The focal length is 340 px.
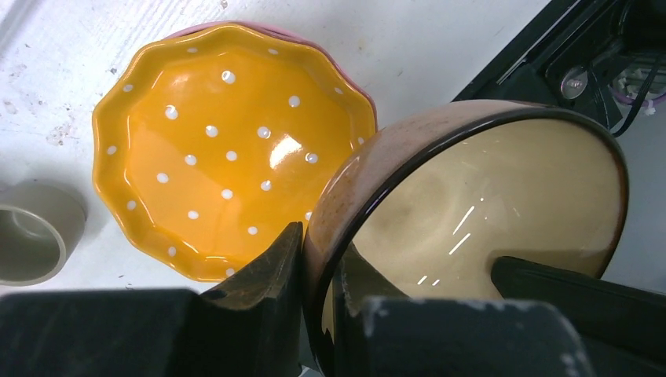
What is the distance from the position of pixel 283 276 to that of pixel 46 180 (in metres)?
0.280

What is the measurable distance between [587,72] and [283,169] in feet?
1.026

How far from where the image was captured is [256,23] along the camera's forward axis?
252 mm

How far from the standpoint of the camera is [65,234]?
24.2 centimetres

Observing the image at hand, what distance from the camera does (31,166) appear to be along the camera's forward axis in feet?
0.853

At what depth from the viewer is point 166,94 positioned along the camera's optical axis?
0.705ft

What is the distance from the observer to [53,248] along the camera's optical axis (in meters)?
0.272

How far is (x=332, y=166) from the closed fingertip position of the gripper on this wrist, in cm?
11.4

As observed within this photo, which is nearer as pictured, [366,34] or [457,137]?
[457,137]

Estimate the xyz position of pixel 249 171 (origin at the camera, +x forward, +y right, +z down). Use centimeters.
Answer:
(25.0, -6.0, -1.5)

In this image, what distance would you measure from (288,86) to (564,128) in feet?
0.533

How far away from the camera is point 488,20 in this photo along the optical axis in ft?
0.958

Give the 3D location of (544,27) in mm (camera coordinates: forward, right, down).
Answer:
(307, 195, -150)

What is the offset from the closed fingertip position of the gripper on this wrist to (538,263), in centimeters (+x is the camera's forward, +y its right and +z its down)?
(1.0, 10.3, 1.7)

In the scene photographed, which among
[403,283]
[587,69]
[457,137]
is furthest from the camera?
[587,69]

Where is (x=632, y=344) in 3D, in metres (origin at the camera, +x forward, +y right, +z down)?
(0.124, 0.111, 0.056)

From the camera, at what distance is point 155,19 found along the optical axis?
23.8 cm

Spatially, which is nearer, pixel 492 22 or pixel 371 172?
pixel 371 172

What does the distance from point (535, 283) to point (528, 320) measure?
0.148m

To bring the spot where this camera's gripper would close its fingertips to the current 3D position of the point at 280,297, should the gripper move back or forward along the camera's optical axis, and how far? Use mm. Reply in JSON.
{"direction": "back", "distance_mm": 72}

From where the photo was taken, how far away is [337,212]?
9.7 centimetres

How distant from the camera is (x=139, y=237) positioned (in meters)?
0.250

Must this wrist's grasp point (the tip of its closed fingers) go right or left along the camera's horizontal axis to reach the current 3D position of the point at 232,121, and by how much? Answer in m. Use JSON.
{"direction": "left", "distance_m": 0.062}

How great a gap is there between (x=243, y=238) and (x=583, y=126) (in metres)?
0.234

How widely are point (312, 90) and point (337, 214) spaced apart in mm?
152

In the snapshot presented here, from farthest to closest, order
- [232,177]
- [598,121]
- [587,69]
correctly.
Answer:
[598,121] → [587,69] → [232,177]
